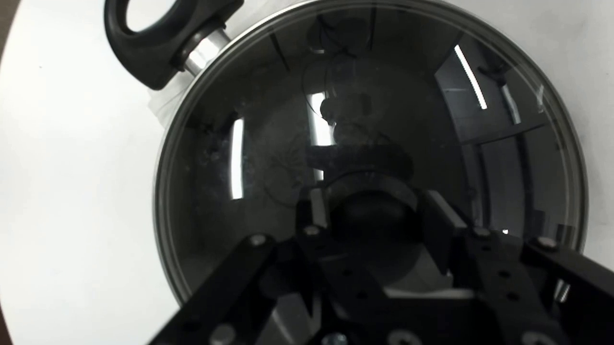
### Guess how far the black knob at (x=376, y=216) is from the lens. Report lengths in centimetres. Use a full sentence.
Looking through the camera, the black knob at (x=376, y=216) is about 15.7cm away.

### Is the distance from the camera to the spot at pixel (x=349, y=186) smaller than the distance from the camera to the spot at pixel (x=398, y=42)?
Yep.

### Which object, the spot at pixel (x=397, y=30) or the spot at pixel (x=89, y=88), has more distance to the camera? Use a full sentence.
For the spot at pixel (x=397, y=30) versus the spot at pixel (x=89, y=88), the deeper object is the spot at pixel (x=89, y=88).

### From the camera, how far is the spot at pixel (x=463, y=129)? Report lengths in centimetres. Use a full sentence.
From the viewpoint of this photo, the spot at pixel (x=463, y=129) is 21.2cm away.

### depth check: the spot at pixel (x=532, y=151) vs the spot at pixel (x=50, y=68), which is farther
Use a full sentence.
Comparing the spot at pixel (x=532, y=151) with the spot at pixel (x=50, y=68), the object at greater depth is the spot at pixel (x=50, y=68).

